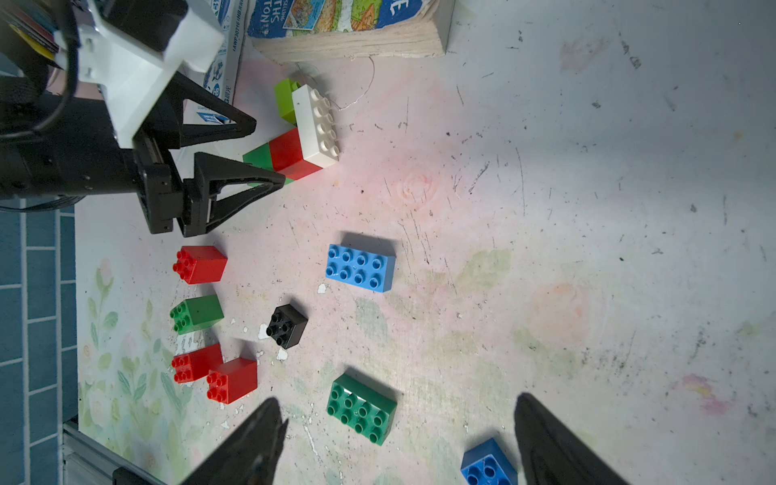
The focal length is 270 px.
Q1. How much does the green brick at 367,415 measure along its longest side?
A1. ~6cm

